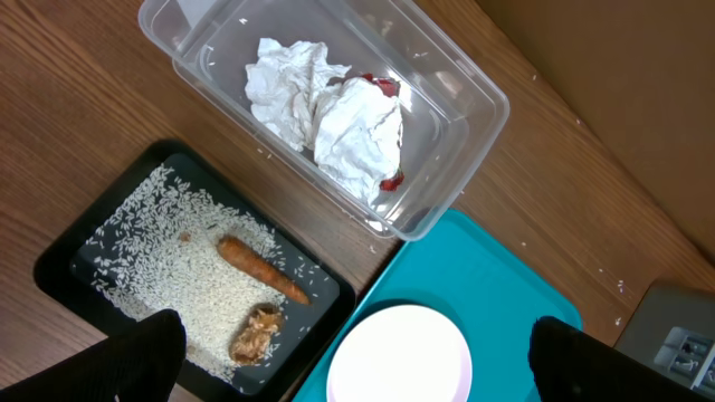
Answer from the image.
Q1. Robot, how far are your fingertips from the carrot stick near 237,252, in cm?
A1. About 31.6 centimetres.

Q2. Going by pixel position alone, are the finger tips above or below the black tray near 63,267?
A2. Below.

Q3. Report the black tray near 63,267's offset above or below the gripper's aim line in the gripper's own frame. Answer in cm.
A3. Down by 14.6 centimetres.

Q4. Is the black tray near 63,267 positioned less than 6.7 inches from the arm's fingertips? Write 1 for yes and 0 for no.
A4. 0

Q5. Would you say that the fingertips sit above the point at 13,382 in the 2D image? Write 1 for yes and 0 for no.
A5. 1.

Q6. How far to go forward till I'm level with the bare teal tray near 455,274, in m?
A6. About 0.315 metres.

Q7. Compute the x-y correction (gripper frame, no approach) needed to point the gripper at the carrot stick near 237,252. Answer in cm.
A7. Left by 12.9 centimetres and down by 14.5 centimetres.

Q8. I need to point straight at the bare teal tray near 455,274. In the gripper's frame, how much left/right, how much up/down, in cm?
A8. Right by 12.5 centimetres and down by 22.1 centimetres.

